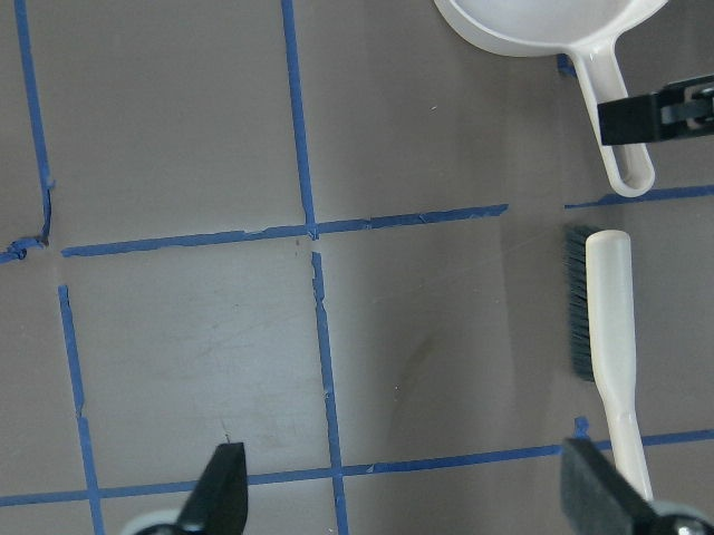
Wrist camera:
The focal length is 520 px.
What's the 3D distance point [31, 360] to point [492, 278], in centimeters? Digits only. 44.8
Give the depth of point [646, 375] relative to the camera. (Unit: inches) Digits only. 19.7
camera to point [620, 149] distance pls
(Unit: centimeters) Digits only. 42.0
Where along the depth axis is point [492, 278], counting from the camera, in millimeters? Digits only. 490
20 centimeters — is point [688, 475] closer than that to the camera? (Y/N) N
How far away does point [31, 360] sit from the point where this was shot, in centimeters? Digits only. 49.5
